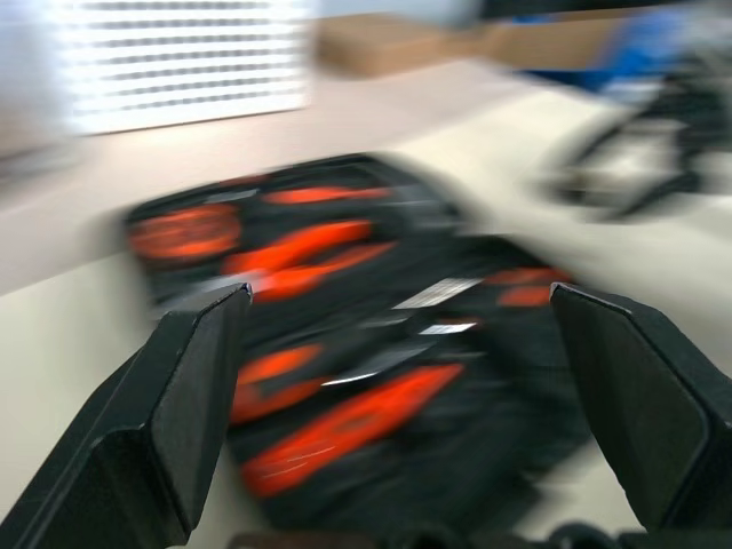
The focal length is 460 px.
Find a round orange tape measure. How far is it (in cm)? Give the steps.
Location: (197, 233)
Endpoints: (133, 249), (237, 223)
Span in the image = √((237 − 133)² + (249 − 223)²) = 107 px
Real span ≈ 6.3 cm
Distance from the camera = focal length × real span ÷ span in the image = 460 × 6.3 ÷ 107 = 27.1 cm
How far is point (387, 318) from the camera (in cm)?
25.0
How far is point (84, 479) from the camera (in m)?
0.053
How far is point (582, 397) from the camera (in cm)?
9.1
